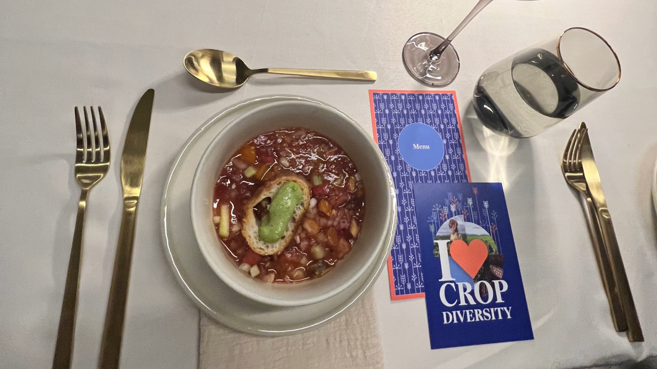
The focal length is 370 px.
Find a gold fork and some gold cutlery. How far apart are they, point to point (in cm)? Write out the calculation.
Gold fork: at (596, 236), depth: about 33.4 cm
Gold cutlery: at (609, 236), depth: about 33.1 cm
Difference in the image plane: about 0.9 cm
Depth difference = 33.4 - 33.1 = 0.3 cm
Straight-line distance = sqrt(difference in the image plane^2 + depth difference^2) = sqrt(0.9^2 + 0.3^2) = 0.9 cm
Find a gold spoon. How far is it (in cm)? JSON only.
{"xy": [240, 72], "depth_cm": 32.4}
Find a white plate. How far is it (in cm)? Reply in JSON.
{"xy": [203, 273], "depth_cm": 26.0}
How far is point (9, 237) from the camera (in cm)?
26.9
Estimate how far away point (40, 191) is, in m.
0.28
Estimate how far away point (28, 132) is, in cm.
29.2
